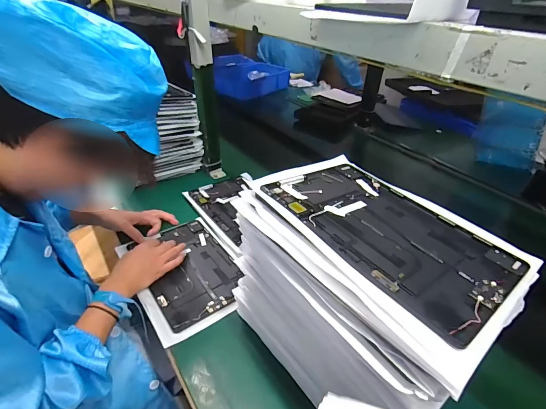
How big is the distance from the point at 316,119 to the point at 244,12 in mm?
864

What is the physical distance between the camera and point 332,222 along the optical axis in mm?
347

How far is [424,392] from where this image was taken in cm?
23.6

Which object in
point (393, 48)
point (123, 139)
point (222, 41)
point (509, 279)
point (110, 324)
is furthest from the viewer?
point (222, 41)

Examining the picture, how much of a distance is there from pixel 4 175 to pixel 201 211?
1.334ft

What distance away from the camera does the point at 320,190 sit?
39.7cm

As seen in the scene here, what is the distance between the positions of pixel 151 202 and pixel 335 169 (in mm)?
631

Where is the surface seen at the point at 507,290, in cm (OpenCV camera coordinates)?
(21.9, 8.0, 28.7)

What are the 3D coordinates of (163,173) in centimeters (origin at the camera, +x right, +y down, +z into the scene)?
(-30.9, -8.7, 91.2)

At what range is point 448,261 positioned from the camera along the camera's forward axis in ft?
1.033

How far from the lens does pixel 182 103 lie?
874 mm

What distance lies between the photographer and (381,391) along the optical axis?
0.938 feet

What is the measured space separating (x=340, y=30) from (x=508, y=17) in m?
0.207

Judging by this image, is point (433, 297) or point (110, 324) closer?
point (433, 297)

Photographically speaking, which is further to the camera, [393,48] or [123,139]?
[123,139]

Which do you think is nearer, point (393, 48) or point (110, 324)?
point (393, 48)

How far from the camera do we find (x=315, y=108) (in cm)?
150.9

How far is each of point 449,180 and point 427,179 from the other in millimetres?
85

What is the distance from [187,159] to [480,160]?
100.7 cm

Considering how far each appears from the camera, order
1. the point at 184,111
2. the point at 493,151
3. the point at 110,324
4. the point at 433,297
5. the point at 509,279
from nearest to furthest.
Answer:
the point at 433,297
the point at 509,279
the point at 110,324
the point at 184,111
the point at 493,151

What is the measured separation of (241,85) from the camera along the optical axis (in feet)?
5.342

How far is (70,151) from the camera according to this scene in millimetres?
445

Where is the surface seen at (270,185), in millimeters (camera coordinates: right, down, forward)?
(-3, -24, 392)
